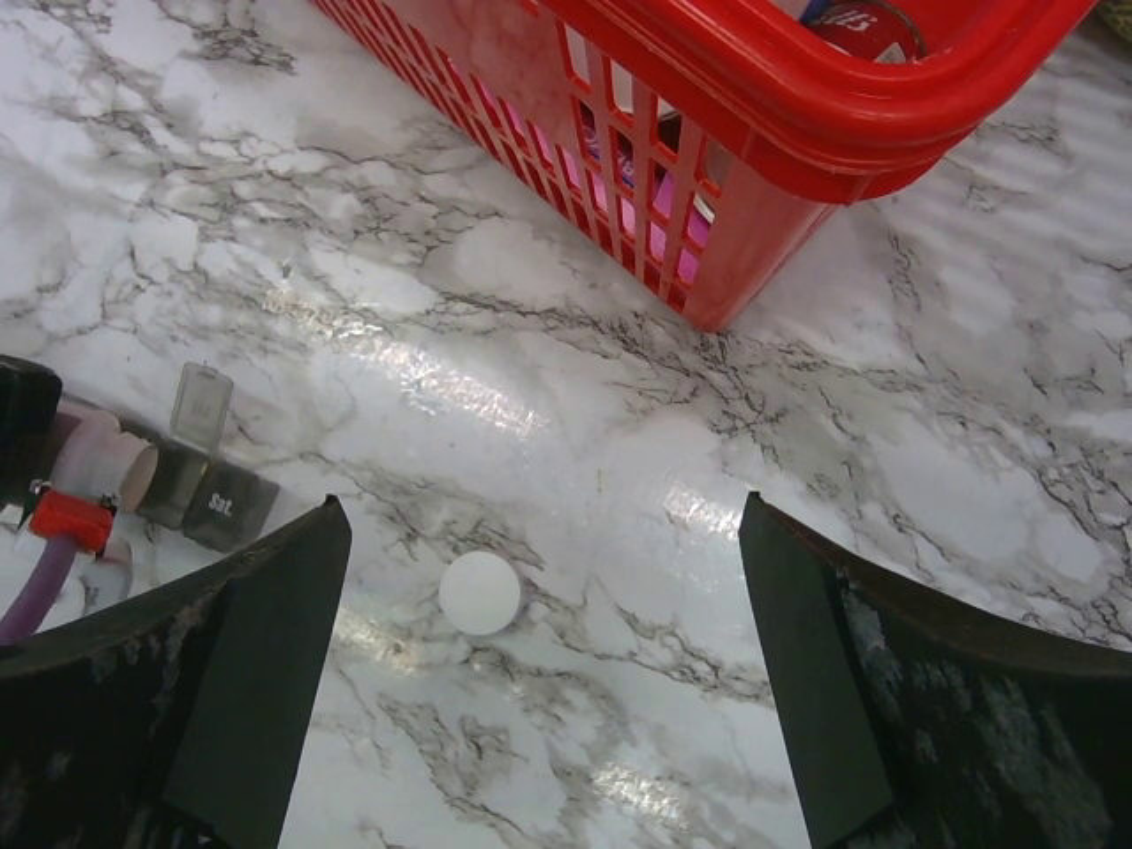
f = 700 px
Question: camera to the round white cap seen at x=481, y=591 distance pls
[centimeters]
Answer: 32.3 cm

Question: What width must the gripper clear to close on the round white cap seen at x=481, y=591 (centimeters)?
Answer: 3.8 cm

